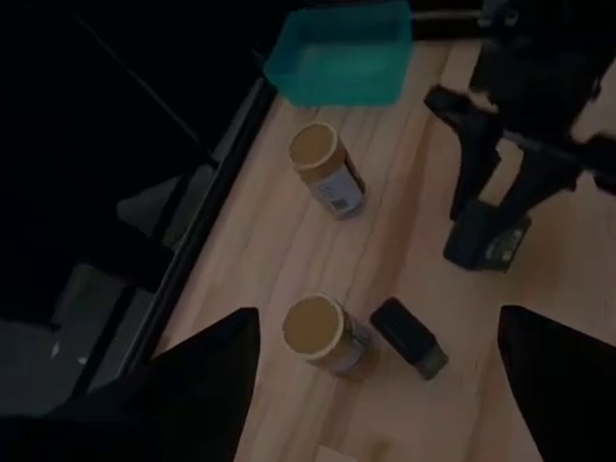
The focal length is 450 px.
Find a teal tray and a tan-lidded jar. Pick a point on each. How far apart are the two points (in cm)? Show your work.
Teal tray: at (336, 62), depth: about 66.4 cm
Tan-lidded jar: at (328, 338), depth: about 36.8 cm
Offset across the image: about 35.4 cm
Depth offset = 66.4 - 36.8 = 29.6 cm
Straight-line distance = sqrt(offset across the image^2 + depth offset^2) = sqrt(35.4^2 + 29.6^2) = 46.1 cm
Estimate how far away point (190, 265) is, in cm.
59.7
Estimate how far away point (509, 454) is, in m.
0.385
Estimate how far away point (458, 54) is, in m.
0.593
